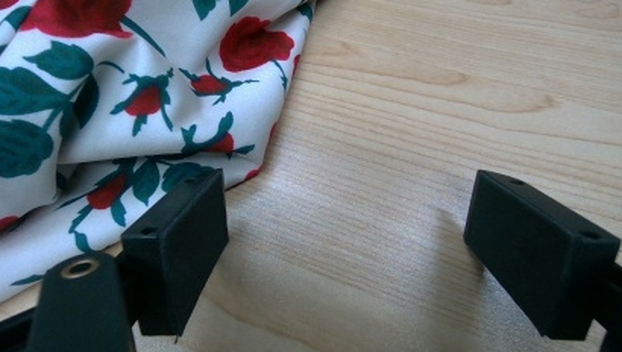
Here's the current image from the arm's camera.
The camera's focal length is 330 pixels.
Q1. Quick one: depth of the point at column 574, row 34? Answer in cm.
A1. 14 centimeters.

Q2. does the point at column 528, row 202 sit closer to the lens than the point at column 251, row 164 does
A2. Yes.

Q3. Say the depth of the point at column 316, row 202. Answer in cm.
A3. 11 centimeters.

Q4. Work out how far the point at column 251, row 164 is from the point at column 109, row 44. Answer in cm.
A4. 5 centimeters.

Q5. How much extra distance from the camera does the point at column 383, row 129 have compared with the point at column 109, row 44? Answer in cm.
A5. 3 centimeters.

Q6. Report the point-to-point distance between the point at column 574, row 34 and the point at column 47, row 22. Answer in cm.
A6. 20 centimeters.

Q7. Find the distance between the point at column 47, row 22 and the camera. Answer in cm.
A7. 8 centimeters.

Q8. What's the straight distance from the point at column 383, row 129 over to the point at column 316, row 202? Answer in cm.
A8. 4 centimeters.

